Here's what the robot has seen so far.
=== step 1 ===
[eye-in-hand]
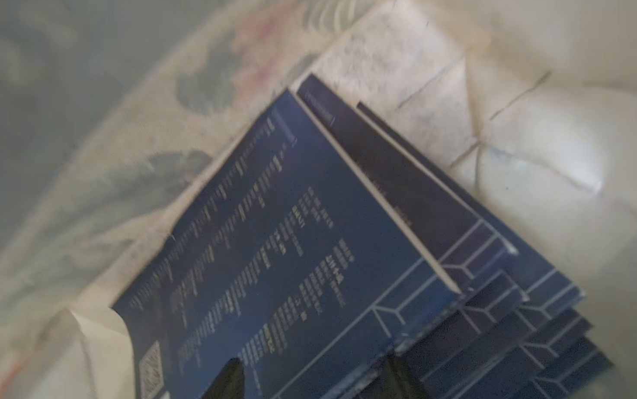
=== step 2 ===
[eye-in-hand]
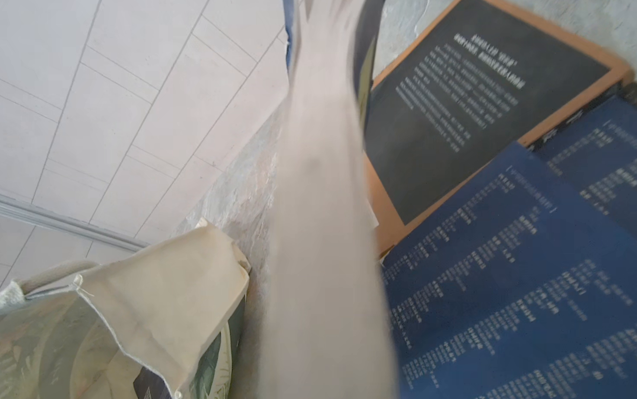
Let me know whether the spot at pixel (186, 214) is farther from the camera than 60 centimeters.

yes

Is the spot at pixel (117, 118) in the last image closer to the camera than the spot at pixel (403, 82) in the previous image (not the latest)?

no

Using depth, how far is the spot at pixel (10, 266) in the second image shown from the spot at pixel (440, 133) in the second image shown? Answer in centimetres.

97.0 centimeters

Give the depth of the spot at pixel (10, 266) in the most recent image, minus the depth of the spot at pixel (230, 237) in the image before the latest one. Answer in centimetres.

55.1 centimeters

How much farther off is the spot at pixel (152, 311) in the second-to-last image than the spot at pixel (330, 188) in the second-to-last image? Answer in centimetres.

3.7 centimeters

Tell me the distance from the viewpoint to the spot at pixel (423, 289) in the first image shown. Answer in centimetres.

8.7 centimeters

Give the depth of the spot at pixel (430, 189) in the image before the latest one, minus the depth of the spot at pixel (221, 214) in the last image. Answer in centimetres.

-49.7 centimeters

